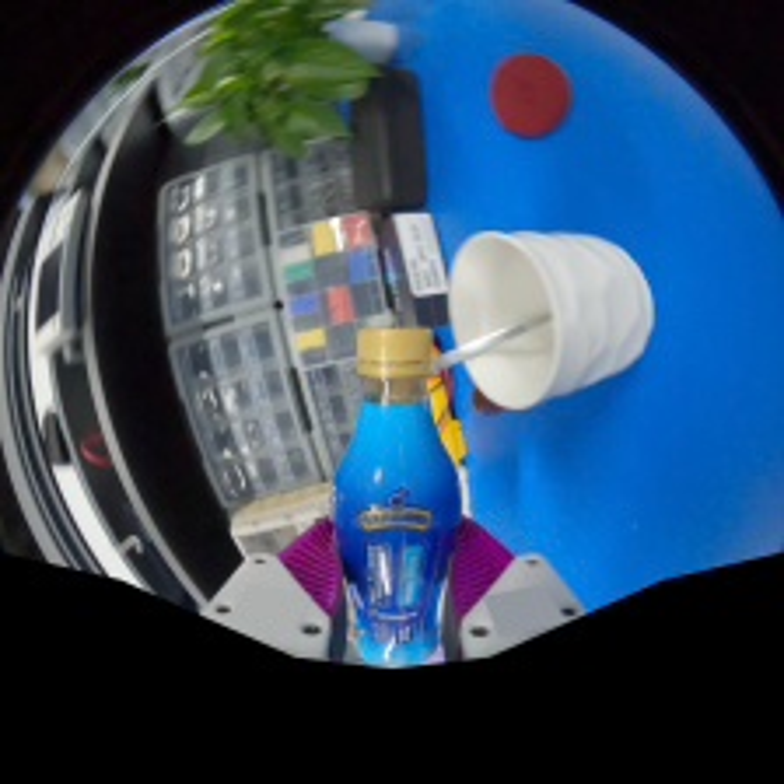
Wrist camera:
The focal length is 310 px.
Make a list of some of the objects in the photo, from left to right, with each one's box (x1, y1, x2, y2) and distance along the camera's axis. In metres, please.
clear plastic organizer box: [158, 154, 273, 332]; 0.362 m
clear plastic organizer box: [172, 315, 322, 508]; 0.404 m
colorful block: [284, 262, 315, 284]; 0.365 m
colorful block: [290, 294, 318, 315]; 0.375 m
colorful block: [294, 329, 326, 354]; 0.387 m
colorful block: [312, 224, 340, 256]; 0.357 m
colorful block: [329, 287, 354, 326]; 0.379 m
colorful block: [340, 214, 371, 248]; 0.355 m
colorful block: [350, 245, 378, 284]; 0.365 m
metal spoon: [430, 315, 550, 374]; 0.164 m
white cup: [448, 231, 654, 410]; 0.103 m

